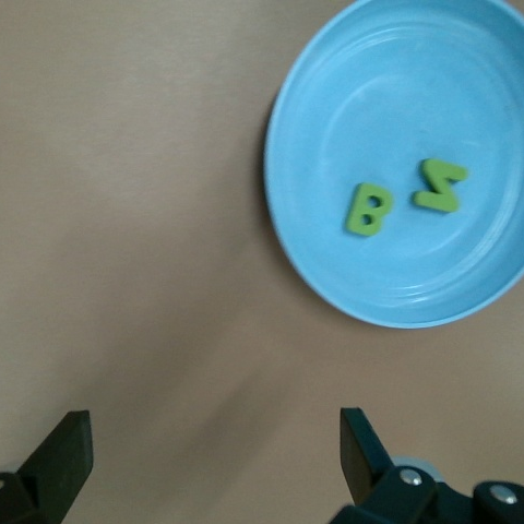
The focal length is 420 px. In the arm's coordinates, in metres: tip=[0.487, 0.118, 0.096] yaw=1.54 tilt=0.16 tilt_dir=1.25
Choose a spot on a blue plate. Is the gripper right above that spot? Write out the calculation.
Blue plate: at (416, 98)
Spot straight below the gripper: (199, 333)
Error right in the image ≈ 0.137 m
Error up in the image ≈ 0.143 m
Image right, in the arm's axes = (cos(yaw), sin(yaw)) = (cos(1.54), sin(1.54)) = (0.031, 1.000)
Image up, in the arm's axes = (-sin(yaw), cos(yaw)) = (-1.000, 0.031)
Move = error right × image right + error up × image up = 0.137 × (0.031, 1.000) + 0.143 × (-1.000, 0.031) = (-0.139, 0.141) m
Goal = tip + move = (0.487, 0.118) + (-0.139, 0.141) = (0.348, 0.259) m
Length of the move = √((-0.139)² + 0.141²) = 0.198 m
Lined up (within 0.02 m)? 0.198 ≥ 0.02, so no
